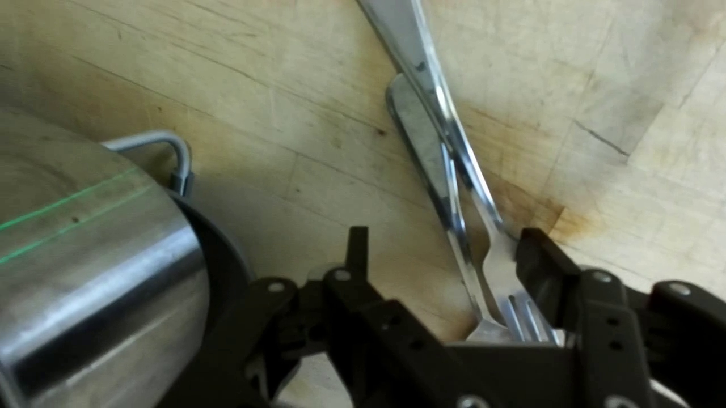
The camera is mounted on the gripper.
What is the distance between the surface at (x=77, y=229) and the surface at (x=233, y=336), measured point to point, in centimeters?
5.0 centimeters.
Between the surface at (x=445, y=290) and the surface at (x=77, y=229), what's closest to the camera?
The surface at (x=77, y=229).
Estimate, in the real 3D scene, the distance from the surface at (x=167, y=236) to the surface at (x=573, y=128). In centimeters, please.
14.4 centimeters.
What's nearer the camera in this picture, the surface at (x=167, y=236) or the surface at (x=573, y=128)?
The surface at (x=167, y=236).
